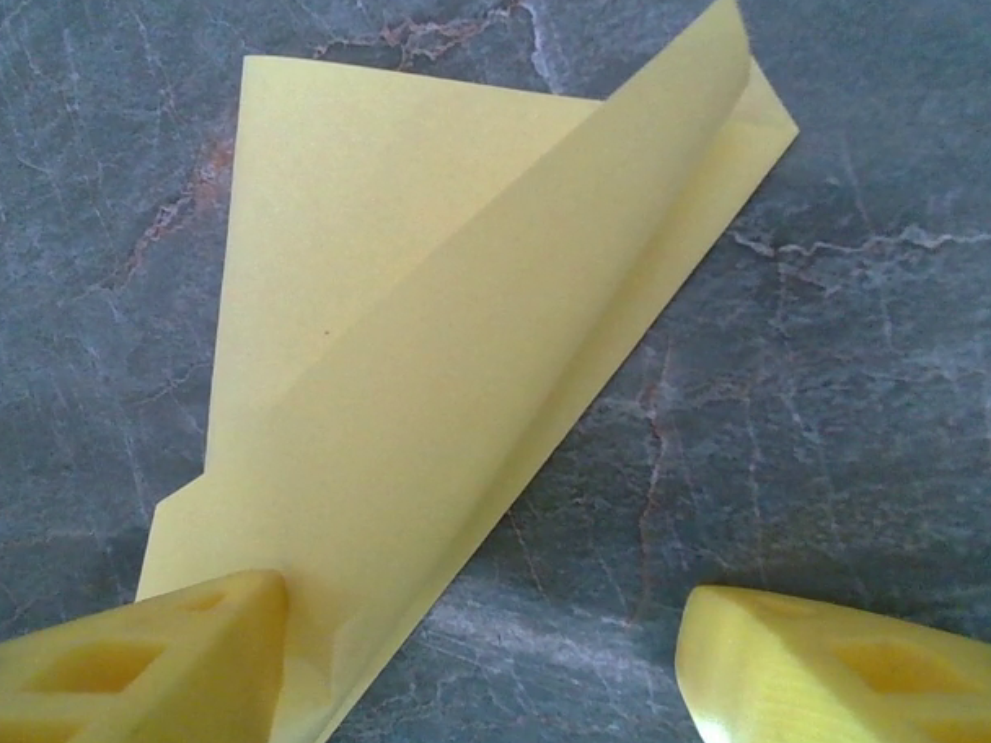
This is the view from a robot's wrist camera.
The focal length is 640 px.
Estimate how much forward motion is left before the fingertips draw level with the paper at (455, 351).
1.6 cm.
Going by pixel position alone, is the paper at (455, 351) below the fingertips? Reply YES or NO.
NO.
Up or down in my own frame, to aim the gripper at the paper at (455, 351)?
Up.
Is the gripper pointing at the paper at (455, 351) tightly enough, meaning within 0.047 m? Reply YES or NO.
YES.
